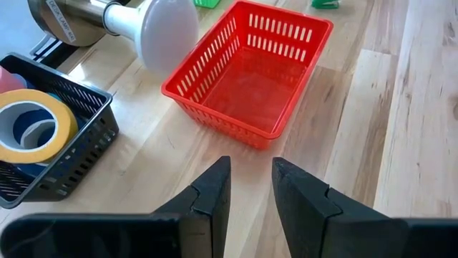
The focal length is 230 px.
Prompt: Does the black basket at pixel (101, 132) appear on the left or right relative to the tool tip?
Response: left

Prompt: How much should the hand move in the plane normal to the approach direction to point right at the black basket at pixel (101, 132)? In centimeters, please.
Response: left by 13.6 cm and down by 2.2 cm

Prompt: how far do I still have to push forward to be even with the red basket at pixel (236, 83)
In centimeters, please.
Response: 18.6 cm

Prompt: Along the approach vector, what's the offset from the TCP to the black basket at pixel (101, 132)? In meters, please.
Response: 0.112 m

